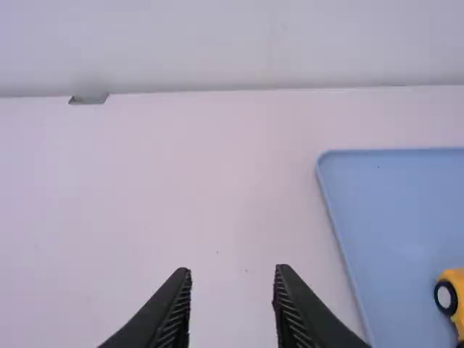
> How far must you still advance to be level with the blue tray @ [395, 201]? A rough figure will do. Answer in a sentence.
Depth-wise, along the approach, the blue tray @ [395, 201] lies in front of the fingers by 9 inches.
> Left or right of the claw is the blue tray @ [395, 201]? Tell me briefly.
The blue tray @ [395, 201] is positioned to the gripper's right.
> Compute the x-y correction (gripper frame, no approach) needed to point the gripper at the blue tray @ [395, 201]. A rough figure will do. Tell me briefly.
Shift 8 inches to the right and 4 inches down.
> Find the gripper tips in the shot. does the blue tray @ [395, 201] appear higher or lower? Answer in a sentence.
In the shot, the blue tray @ [395, 201] appears higher than the gripper tips.
